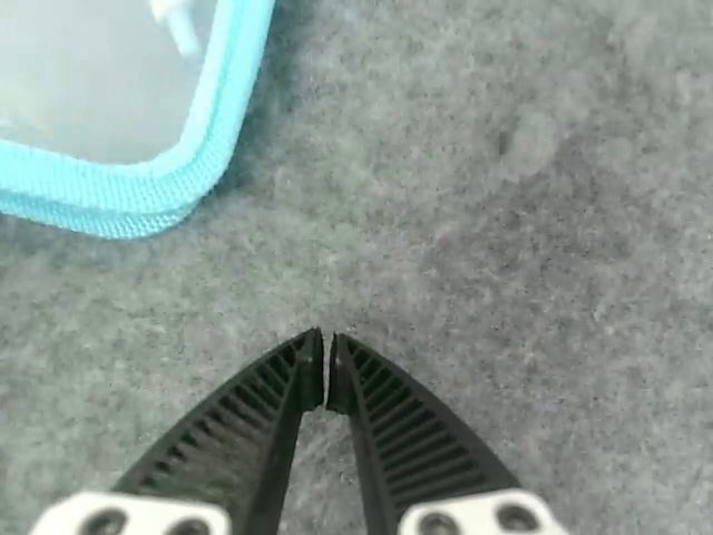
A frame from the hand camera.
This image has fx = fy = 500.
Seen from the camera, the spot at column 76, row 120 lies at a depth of 0.13 m.
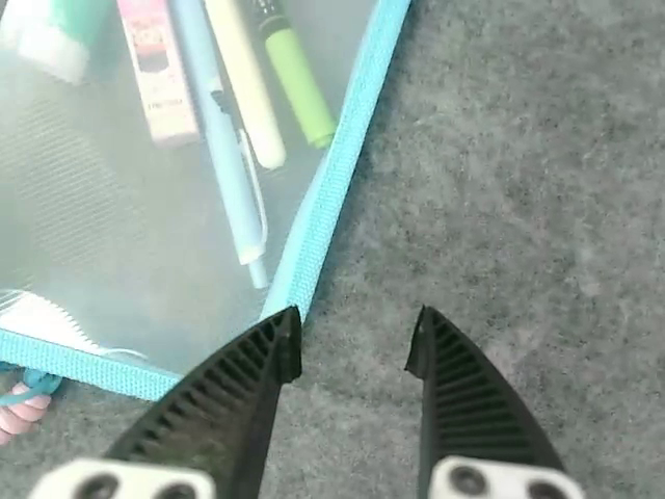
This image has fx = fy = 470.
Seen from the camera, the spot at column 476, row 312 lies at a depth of 0.19 m.
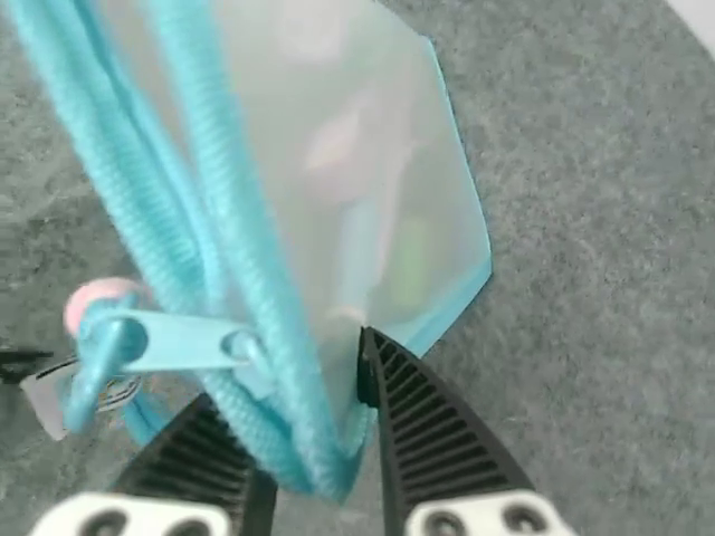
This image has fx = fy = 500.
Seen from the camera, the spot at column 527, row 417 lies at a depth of 0.26 m.
